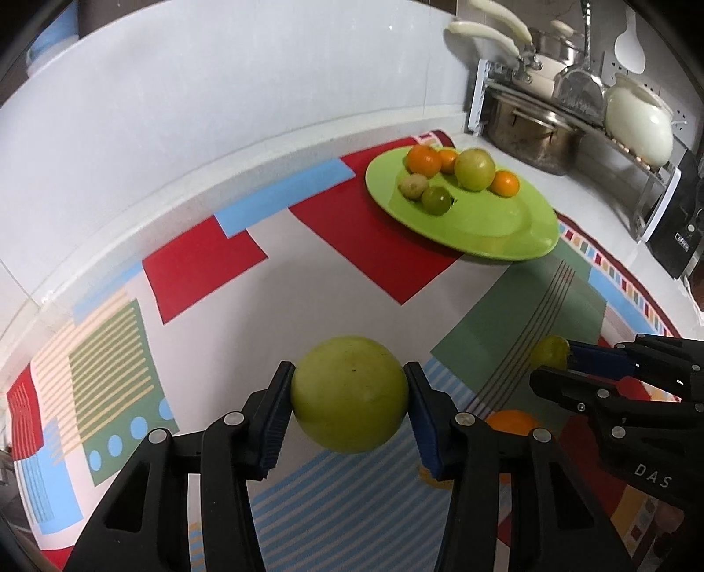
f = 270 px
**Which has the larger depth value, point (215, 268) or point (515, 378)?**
Point (215, 268).

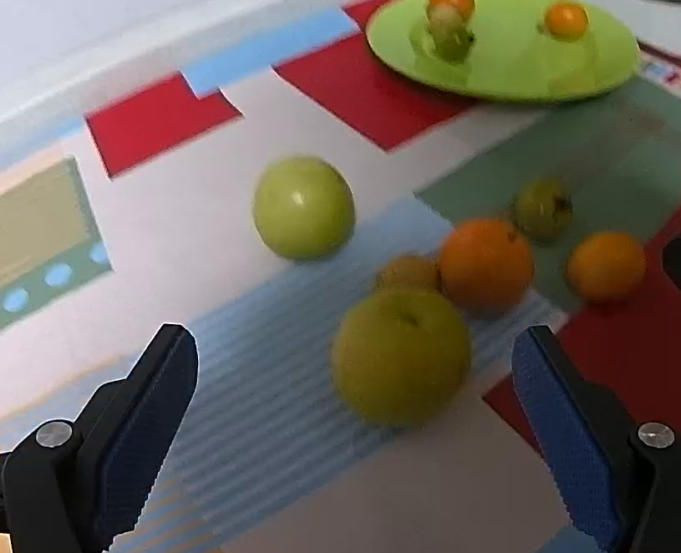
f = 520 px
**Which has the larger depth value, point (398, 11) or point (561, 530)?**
Point (398, 11).

